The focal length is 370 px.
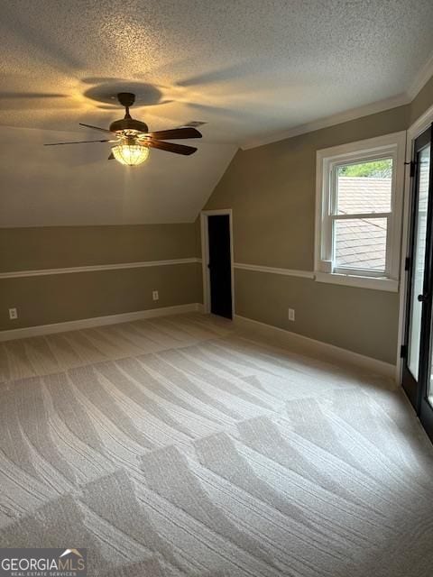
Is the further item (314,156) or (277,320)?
(277,320)

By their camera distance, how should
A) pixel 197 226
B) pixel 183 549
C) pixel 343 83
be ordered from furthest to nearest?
pixel 197 226 → pixel 343 83 → pixel 183 549

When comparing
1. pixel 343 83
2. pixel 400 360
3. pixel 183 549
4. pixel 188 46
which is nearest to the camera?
pixel 183 549

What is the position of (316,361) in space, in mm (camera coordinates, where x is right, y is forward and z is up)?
(1047, 3869, -772)

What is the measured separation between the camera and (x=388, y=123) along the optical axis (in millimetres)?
3176

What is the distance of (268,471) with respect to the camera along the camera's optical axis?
7.26 feet

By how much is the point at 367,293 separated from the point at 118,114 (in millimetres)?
2828

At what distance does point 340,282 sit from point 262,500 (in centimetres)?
239

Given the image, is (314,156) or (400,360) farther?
(314,156)

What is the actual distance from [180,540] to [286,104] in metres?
3.20

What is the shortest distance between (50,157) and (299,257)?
119 inches

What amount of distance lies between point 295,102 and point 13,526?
3481mm

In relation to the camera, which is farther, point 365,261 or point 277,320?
point 277,320

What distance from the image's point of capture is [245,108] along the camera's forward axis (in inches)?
128

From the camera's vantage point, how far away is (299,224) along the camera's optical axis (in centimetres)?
417

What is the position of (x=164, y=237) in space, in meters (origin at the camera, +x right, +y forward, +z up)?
(-0.84, 5.95, 0.82)

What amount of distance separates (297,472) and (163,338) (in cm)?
292

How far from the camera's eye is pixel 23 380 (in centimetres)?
361

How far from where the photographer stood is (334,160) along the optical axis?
374 centimetres

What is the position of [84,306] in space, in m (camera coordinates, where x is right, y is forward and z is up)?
(-1.94, 5.41, -0.27)

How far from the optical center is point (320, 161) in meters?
3.82

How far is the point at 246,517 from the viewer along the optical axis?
1878 millimetres

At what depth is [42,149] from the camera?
3982mm
